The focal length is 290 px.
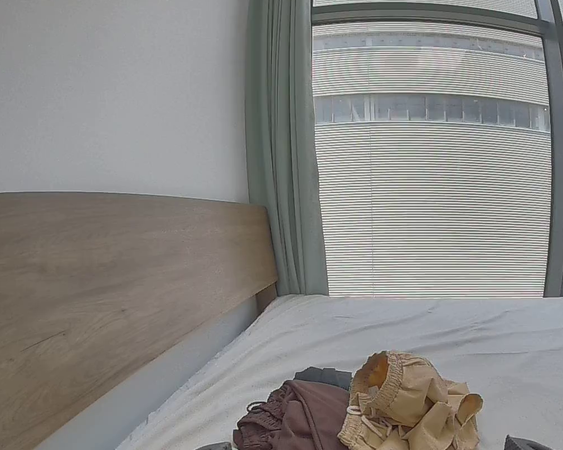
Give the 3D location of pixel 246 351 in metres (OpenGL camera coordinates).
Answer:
(-0.121, -0.374, -0.831)

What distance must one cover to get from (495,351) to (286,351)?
0.642 meters

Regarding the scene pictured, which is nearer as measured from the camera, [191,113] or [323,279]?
[191,113]

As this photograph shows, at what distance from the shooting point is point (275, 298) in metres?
1.509

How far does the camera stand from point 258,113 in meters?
1.543

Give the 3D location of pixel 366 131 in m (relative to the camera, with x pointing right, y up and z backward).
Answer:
(0.434, 0.523, -1.534)

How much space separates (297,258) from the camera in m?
1.497

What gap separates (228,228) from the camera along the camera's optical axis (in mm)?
1148

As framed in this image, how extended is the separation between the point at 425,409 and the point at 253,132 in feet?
4.821

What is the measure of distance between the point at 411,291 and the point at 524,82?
142.8cm

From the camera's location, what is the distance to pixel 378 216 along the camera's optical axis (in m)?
1.502

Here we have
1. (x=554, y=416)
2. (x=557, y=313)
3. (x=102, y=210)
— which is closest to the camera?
(x=554, y=416)

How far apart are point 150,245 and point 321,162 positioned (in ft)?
3.594

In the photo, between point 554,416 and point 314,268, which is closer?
point 554,416

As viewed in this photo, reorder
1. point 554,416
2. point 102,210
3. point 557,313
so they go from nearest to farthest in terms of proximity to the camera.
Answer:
point 554,416
point 102,210
point 557,313

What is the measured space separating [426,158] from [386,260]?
1.968 feet

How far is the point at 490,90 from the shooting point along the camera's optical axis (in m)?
1.324

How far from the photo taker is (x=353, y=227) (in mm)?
1540

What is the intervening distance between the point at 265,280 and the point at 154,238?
0.710 metres

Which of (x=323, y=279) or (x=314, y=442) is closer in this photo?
(x=314, y=442)

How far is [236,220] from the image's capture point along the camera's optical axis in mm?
1220

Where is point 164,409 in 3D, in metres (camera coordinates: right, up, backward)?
(-0.284, -0.383, -0.554)

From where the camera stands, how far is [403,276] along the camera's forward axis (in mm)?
1452
